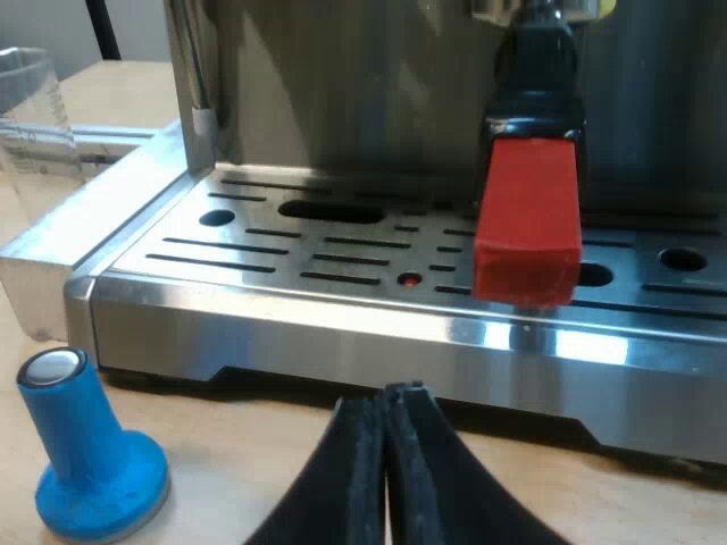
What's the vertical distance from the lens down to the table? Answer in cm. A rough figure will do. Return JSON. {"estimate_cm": 22}
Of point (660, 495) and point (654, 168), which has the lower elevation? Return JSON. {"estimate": "point (660, 495)"}
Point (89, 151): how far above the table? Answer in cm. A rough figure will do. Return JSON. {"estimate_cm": 2}
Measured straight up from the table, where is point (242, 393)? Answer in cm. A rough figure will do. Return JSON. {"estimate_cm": 0}
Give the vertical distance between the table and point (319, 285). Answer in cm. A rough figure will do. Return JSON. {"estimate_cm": 6}
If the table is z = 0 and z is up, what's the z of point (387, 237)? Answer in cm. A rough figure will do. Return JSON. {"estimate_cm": 6}
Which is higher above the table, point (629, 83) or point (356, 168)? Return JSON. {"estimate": "point (629, 83)"}
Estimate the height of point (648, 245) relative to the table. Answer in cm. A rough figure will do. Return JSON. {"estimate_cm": 6}
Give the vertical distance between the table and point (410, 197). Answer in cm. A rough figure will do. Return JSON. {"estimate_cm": 6}
